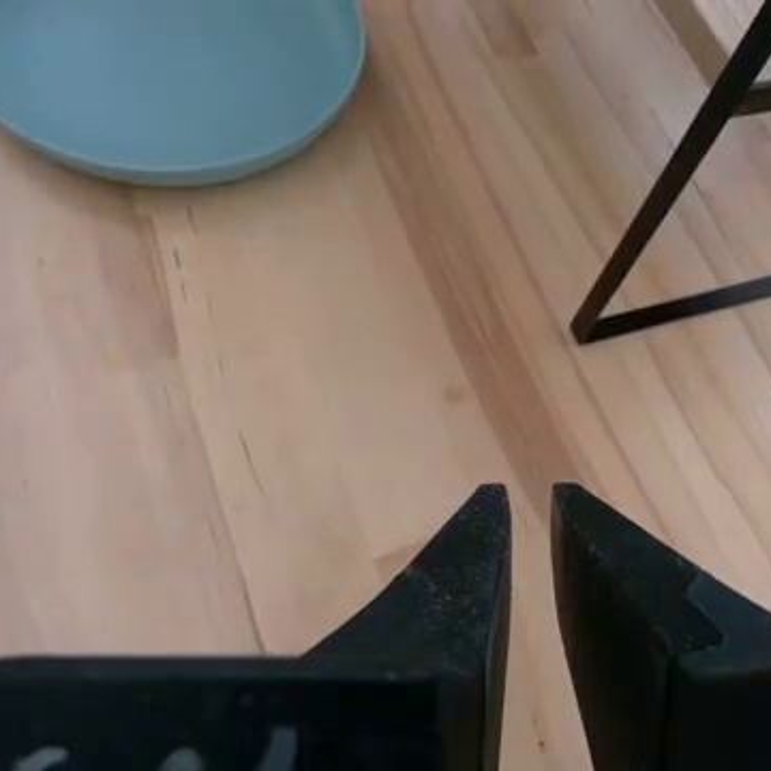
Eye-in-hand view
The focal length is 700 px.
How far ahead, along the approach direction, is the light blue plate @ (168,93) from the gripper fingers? Estimated 26.0 centimetres.
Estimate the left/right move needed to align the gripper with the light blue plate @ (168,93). Something like 15.5 centimetres left.
